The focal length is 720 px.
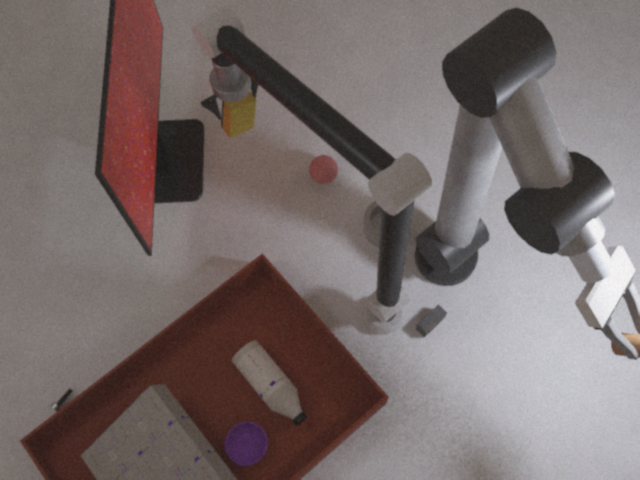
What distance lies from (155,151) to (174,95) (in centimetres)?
27.7

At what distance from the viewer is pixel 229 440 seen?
4.747 feet

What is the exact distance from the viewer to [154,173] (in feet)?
5.066

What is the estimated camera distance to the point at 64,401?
1500 mm

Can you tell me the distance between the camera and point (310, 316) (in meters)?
1.517

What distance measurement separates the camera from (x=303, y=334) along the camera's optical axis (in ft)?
5.060

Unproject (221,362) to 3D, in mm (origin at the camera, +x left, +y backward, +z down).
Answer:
(207, -1522, 258)

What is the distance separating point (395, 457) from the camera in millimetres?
1444

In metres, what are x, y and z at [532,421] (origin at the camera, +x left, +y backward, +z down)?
(-0.431, -1.466, 0.368)

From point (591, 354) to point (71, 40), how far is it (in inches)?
57.58

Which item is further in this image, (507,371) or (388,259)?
(507,371)

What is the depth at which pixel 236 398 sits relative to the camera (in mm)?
1493

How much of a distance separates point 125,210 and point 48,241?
434mm

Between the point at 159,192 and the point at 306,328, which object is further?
the point at 159,192

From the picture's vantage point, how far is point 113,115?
1.251 metres

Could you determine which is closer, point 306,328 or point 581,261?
point 581,261

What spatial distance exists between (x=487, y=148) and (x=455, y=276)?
0.487 meters
